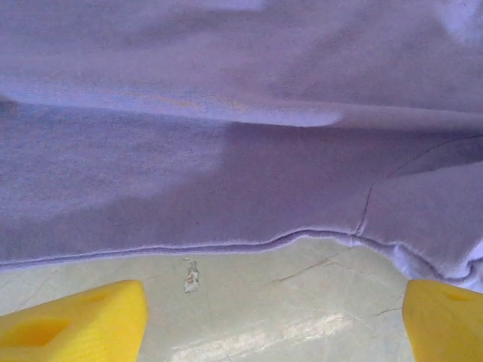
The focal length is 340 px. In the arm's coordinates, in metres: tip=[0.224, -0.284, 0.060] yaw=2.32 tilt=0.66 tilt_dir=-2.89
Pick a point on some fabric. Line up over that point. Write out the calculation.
Fabric: pixel (206, 106)
Going straight down, the gripper lands at: (235, 272)
Offset right in the image ≈ -0.014 m
Offset up in the image ≈ 0.063 m
Image right, in the arm's axes = (cos(yaw), sin(yaw)) = (cos(2.32), sin(2.32)) = (-0.681, 0.732)
Image up, in the arm's axes = (-sin(yaw), cos(yaw)) = (-0.732, -0.681)
Move = offset right × image right + offset up × image up = -0.014 × (-0.681, 0.732) + 0.063 × (-0.732, -0.681) = (-0.037, -0.053) m
New position = tip + move = (0.224, -0.284) + (-0.037, -0.053) = (0.187, -0.337) m
Distance to move = √((-0.037)² + (-0.053)²) = 0.065 m
Already lined up (within 0.02 m)? 0.065 ≥ 0.02, so no
